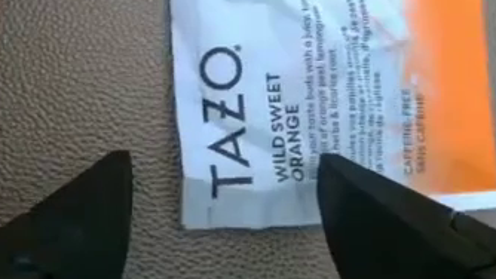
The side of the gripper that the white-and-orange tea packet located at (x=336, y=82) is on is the right.
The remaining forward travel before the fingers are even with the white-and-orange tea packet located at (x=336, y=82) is 13mm.
